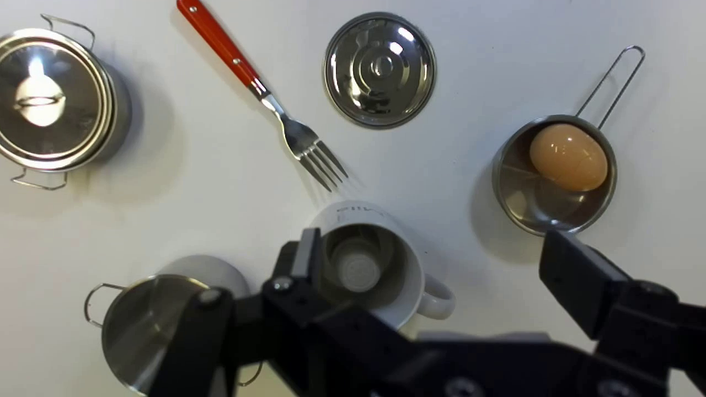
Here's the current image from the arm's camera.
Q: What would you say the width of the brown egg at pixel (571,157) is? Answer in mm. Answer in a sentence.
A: The brown egg at pixel (571,157) has a width of 61 mm.
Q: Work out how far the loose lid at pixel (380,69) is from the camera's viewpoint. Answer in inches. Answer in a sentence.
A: The estimated depth of the loose lid at pixel (380,69) from the camera is 12.9 in.
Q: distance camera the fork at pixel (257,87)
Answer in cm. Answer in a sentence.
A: From where the picture was taken, the fork at pixel (257,87) is about 32.5 cm away.
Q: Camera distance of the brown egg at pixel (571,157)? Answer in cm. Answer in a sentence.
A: In camera coordinates, the brown egg at pixel (571,157) has a depth of 31.1 cm.
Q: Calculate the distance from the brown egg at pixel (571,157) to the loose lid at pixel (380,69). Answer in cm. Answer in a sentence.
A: The estimated distance from the loose lid at pixel (380,69) to the brown egg at pixel (571,157) is 16.3 cm.
